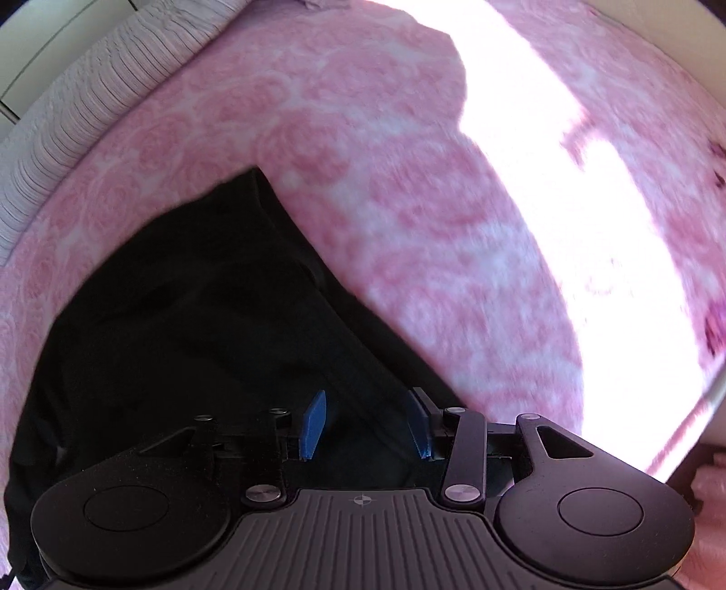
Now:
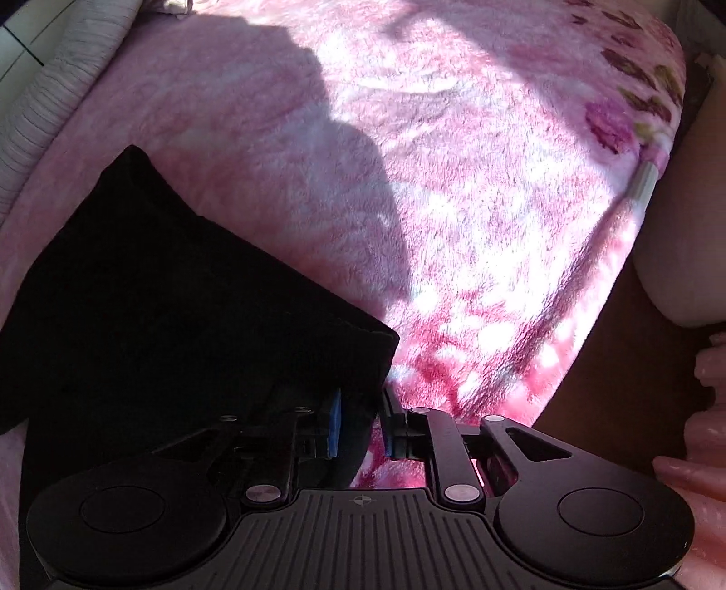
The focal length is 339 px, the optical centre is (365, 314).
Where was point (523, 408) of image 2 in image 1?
hidden
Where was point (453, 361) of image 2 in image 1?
hidden
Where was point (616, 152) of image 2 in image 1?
[713, 354]
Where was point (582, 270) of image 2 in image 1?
[659, 461]
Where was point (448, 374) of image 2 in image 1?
hidden
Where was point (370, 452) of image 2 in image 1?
hidden
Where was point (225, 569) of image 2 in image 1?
on the gripper
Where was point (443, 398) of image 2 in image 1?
hidden
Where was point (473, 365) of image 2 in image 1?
hidden
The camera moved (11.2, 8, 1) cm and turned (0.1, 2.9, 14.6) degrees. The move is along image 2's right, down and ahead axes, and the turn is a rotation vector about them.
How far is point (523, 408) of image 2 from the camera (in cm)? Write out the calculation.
Match in image 1: hidden, so can't triangulate
Depth ≈ 16.0 cm
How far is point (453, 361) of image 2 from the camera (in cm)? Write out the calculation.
Match in image 1: hidden, so can't triangulate
Depth ≈ 17.1 cm
